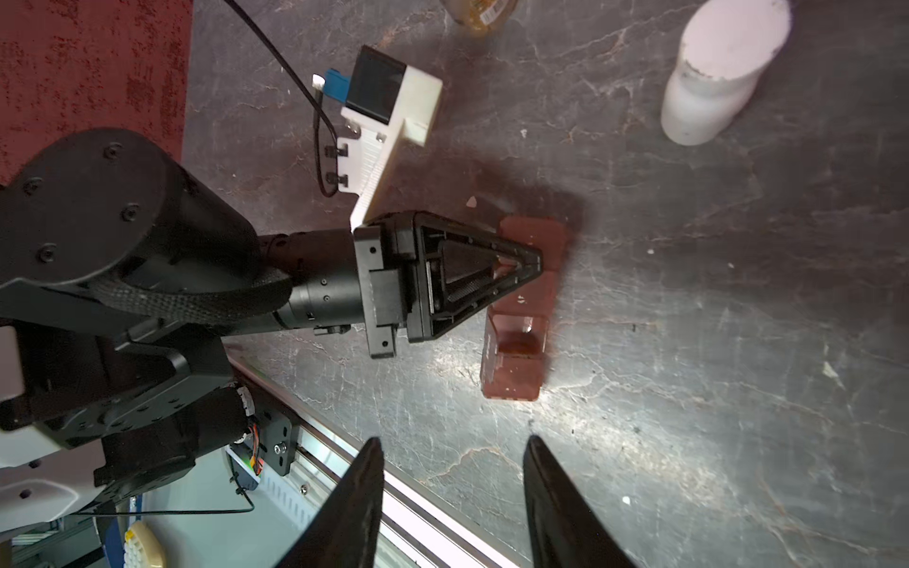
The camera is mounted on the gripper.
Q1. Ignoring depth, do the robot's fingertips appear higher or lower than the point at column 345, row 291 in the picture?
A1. lower

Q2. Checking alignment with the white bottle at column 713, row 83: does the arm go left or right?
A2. right

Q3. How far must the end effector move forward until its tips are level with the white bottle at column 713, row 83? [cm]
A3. 8.1

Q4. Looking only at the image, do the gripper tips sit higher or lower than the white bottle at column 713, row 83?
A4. lower

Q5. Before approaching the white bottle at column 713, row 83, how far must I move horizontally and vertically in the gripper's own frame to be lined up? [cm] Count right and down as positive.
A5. (10.6, -9.4)

